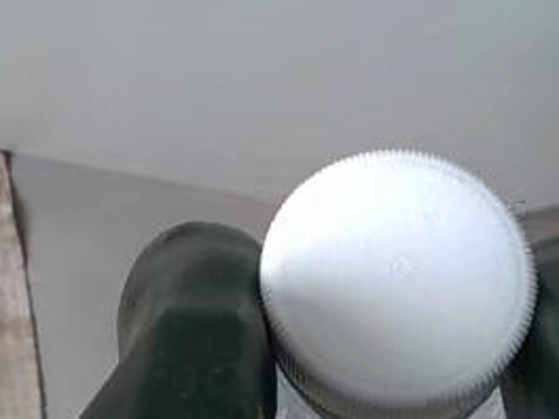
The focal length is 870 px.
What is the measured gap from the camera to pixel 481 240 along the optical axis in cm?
8.2

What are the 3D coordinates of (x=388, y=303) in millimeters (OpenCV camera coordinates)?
(10, 9, 82)

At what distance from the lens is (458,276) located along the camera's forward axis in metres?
0.081

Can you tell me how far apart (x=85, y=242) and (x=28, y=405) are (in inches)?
5.17

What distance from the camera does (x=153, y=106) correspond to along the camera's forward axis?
1.704 feet

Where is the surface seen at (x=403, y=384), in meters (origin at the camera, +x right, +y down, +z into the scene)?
(0.012, 0.017, 0.080)

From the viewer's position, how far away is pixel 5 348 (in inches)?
25.95

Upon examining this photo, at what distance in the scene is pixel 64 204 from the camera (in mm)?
666

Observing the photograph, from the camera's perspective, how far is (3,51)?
0.461 meters

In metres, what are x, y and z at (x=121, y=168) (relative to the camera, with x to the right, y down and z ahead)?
(-0.121, -0.031, 0.664)

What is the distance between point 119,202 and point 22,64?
205mm

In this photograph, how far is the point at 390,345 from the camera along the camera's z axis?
81mm

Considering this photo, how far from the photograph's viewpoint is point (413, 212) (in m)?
0.081

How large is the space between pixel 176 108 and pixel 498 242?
447mm

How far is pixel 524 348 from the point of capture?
3.06 inches
